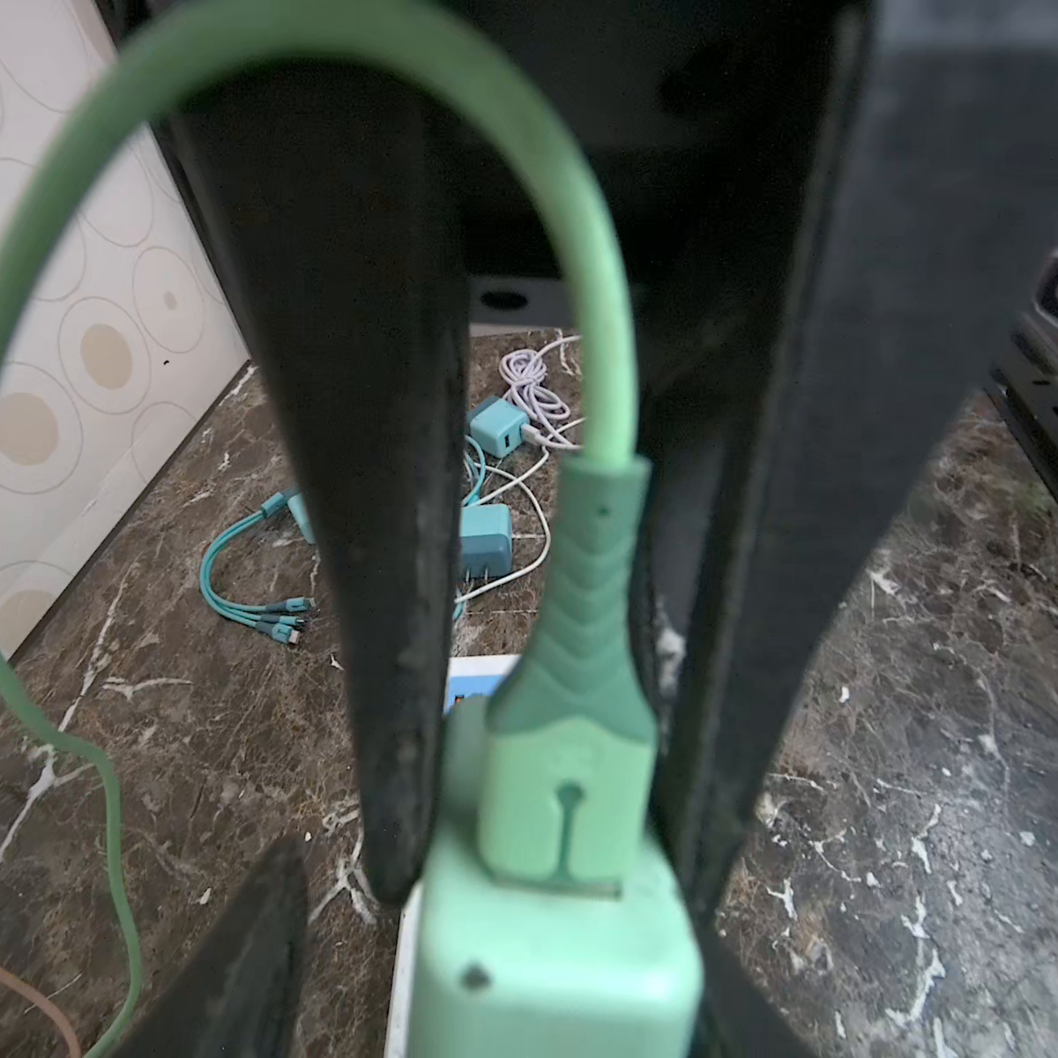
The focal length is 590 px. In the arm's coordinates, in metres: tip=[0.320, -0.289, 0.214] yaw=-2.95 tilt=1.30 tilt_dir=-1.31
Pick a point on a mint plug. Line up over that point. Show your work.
Mint plug: at (556, 972)
Spot straight below the gripper: (460, 862)
Offset right in the image ≈ 0.017 m
Offset up in the image ≈ -0.022 m
Image right, in the arm's axes = (cos(yaw), sin(yaw)) = (cos(-2.95), sin(-2.95)) = (-0.982, -0.190)
Image up, in the arm's axes = (-sin(yaw), cos(yaw)) = (0.190, -0.982)
Move = offset right × image right + offset up × image up = 0.017 × (-0.982, -0.190) + (-0.022) × (0.190, -0.982) = (-0.021, 0.018) m
Goal = tip + move = (0.320, -0.289) + (-0.021, 0.018) = (0.299, -0.271) m
Length of the move = √((-0.021)² + 0.018²) = 0.028 m
Already lined up (within 0.02 m)? 0.028 ≥ 0.02, so no
